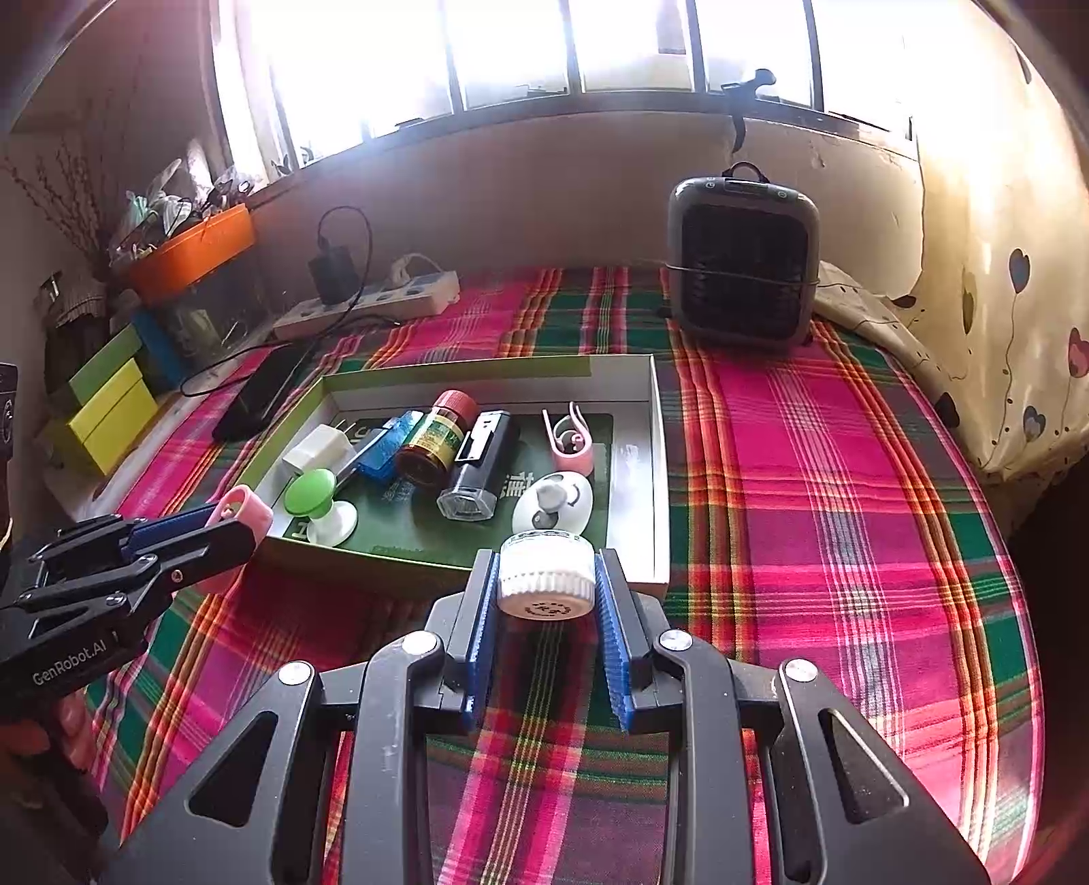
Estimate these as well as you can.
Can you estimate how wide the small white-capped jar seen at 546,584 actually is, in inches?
roughly 1.0 in

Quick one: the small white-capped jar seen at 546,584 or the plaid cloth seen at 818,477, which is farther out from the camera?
the plaid cloth

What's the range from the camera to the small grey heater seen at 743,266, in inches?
roughly 10.1 in

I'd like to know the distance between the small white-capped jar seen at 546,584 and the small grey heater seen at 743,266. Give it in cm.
roughly 27.1 cm

